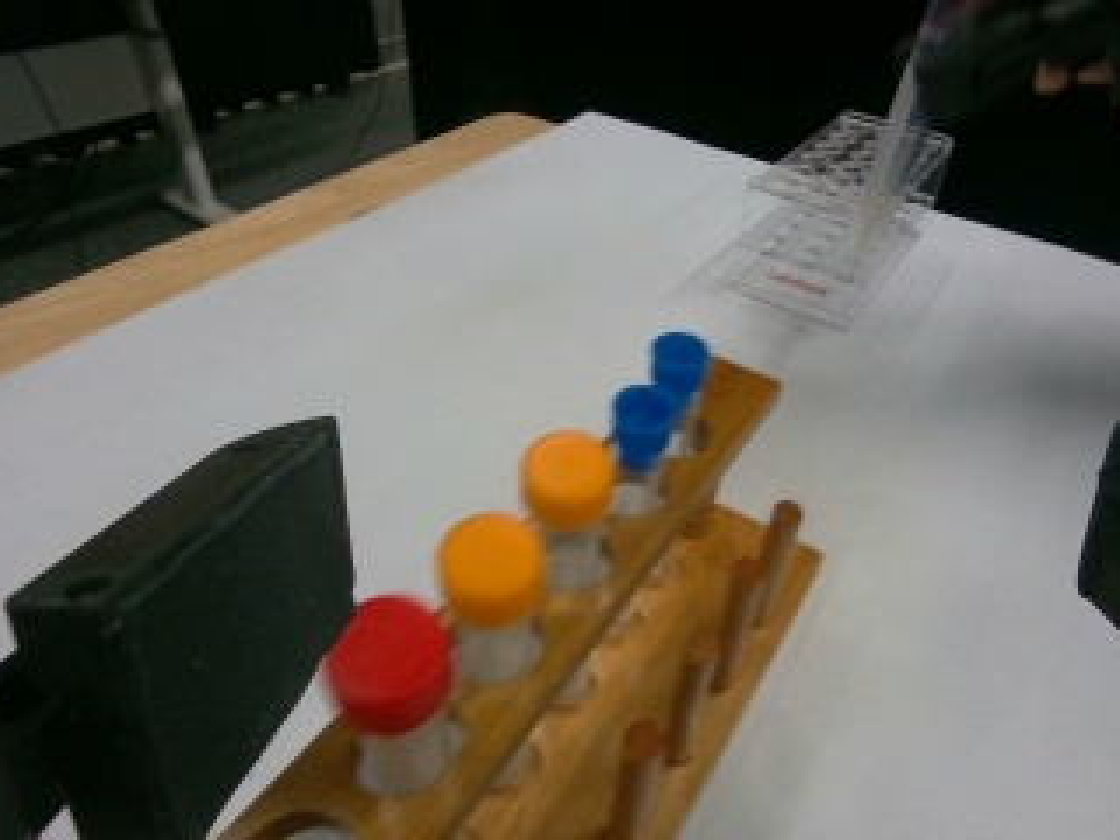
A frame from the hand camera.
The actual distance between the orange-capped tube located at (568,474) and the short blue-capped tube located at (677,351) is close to 6.1 cm.
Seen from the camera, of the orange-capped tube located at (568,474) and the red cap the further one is the orange-capped tube.
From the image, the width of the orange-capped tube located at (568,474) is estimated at 1.6 cm.
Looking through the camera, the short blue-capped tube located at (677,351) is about 21.1 cm away.
